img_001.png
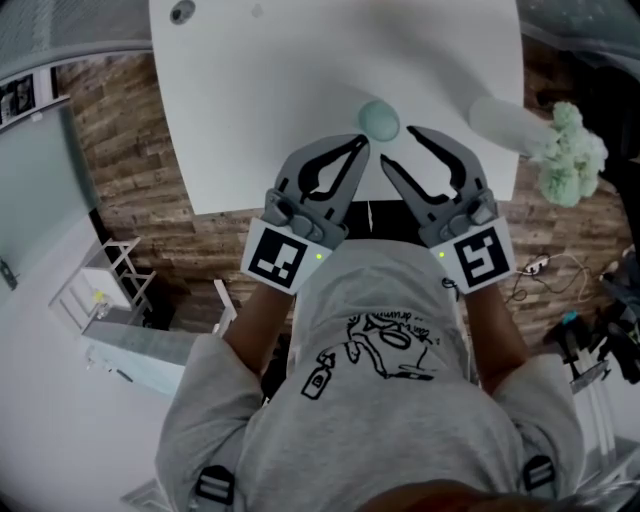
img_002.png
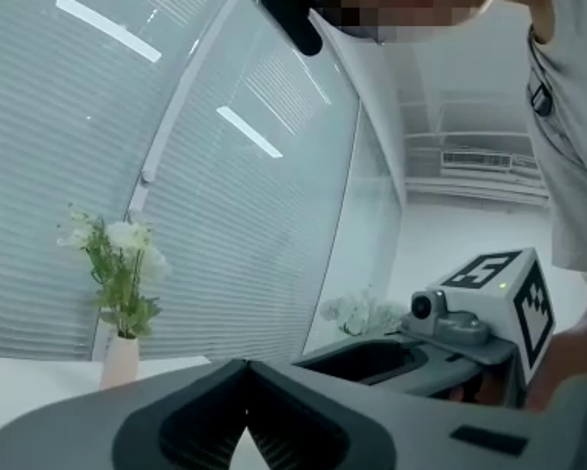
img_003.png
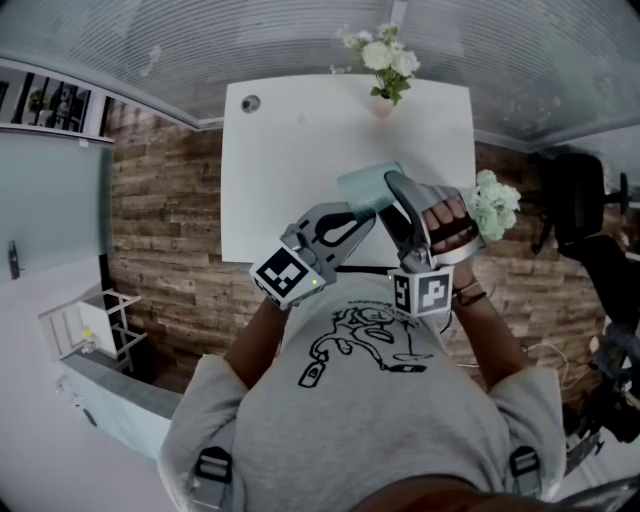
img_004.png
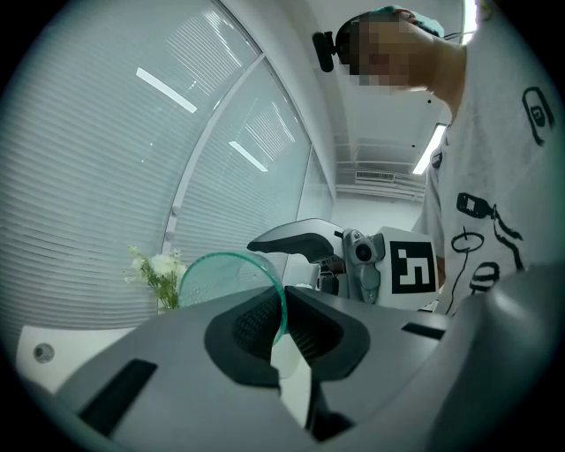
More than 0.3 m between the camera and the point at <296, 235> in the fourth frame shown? no
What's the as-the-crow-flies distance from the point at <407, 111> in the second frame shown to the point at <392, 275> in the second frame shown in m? 2.19
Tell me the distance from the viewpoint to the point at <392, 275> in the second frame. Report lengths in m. 3.27
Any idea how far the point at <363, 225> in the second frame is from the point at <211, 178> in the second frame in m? 1.43
